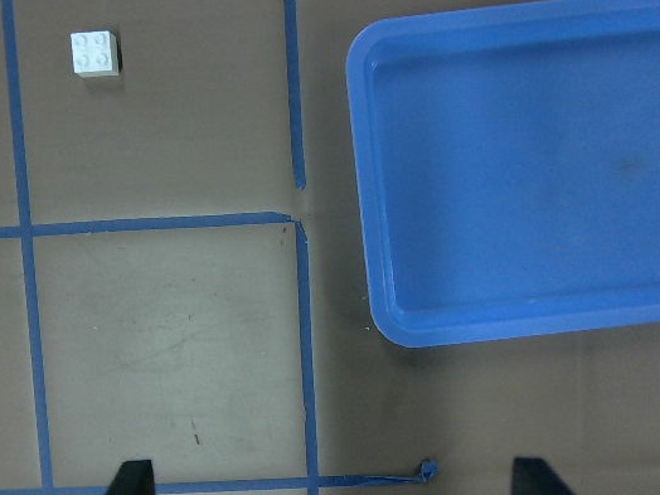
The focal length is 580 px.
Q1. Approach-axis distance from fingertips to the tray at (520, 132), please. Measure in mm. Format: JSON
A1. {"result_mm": 348}

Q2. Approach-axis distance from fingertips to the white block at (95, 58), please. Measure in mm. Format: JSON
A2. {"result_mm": 342}

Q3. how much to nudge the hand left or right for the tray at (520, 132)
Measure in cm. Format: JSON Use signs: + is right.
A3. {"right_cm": 18.3}

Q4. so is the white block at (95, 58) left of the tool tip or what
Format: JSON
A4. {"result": true}

